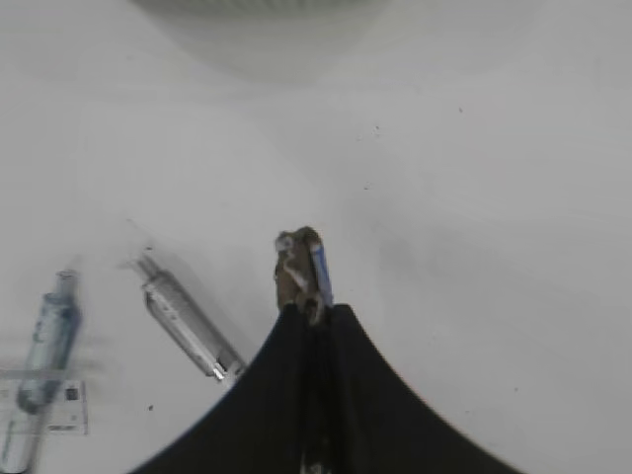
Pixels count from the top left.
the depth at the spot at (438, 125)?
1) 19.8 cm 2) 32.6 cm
1)
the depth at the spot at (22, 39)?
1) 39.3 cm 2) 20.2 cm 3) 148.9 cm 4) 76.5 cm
2)
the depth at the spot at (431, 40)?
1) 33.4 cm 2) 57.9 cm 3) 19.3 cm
3)
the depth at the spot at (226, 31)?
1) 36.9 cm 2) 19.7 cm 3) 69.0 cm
2)
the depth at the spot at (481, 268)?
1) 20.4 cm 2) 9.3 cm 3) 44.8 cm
1)
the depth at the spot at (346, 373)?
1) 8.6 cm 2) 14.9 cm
1)
